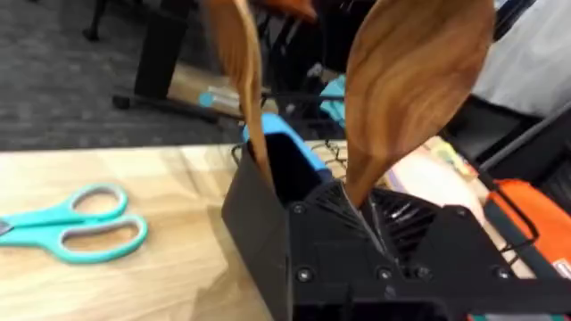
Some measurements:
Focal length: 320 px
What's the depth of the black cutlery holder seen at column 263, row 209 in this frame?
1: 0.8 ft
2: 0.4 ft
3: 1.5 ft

1

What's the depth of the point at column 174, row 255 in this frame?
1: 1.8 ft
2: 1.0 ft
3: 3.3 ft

2

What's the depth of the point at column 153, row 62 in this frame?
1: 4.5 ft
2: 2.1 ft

1

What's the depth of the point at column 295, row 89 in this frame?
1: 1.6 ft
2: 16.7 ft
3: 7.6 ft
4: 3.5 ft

3

